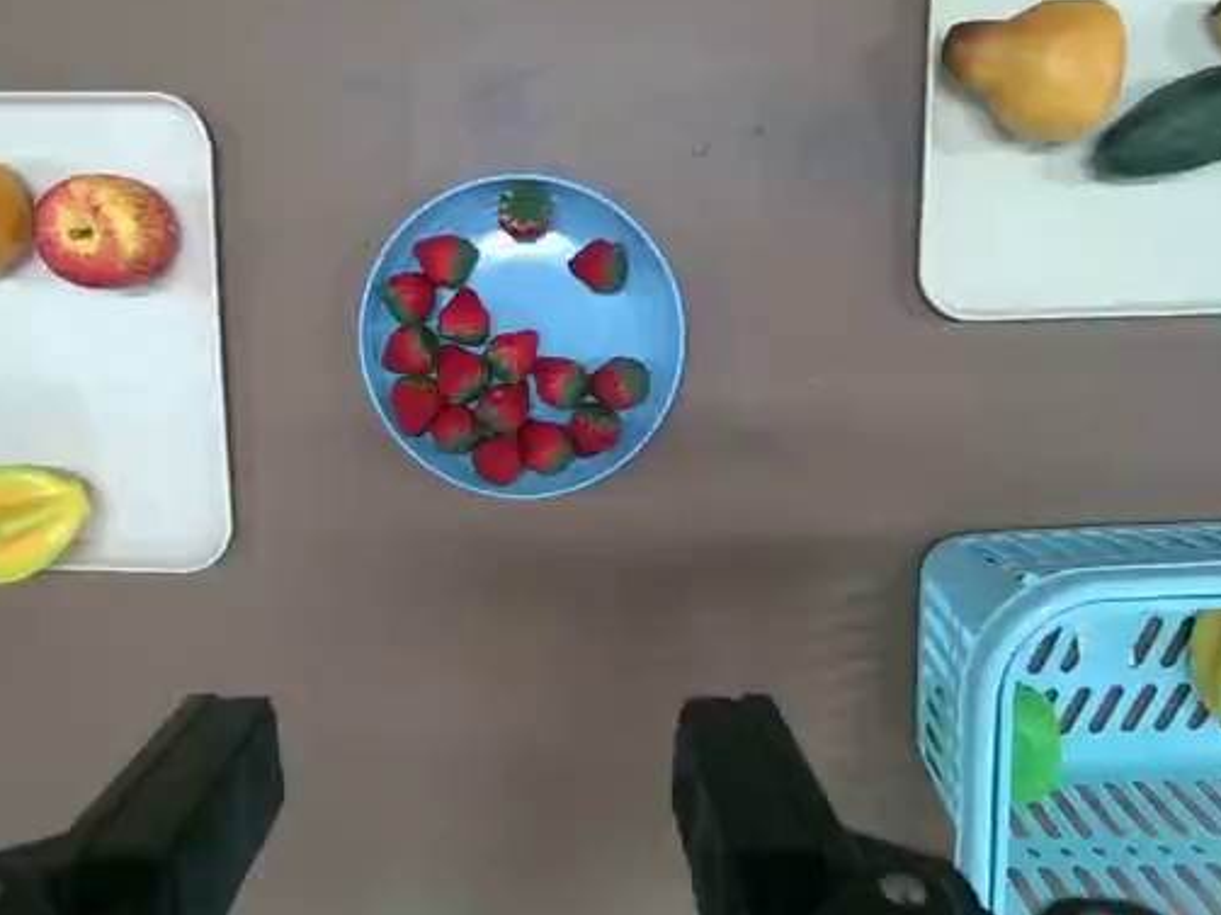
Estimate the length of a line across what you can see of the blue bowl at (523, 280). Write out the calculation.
Physical size ~ 19.9 cm
Edge pixels: (360, 337), (685, 337)
Apparent size = 685 - 360 = 325 px
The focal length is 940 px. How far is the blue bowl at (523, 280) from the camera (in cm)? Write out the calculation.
Distance from the camera = focal length * physical size / apparent size = 940 * 19.9 / 325 = 57.6 cm
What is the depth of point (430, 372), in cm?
58.1
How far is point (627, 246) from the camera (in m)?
0.567
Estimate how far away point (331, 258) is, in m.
0.591
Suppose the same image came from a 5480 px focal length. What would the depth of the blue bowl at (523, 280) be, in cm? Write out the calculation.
Distance from the camera = focal length * physical size / apparent size = 5480 * 19.9 / 325 = 335.5 cm
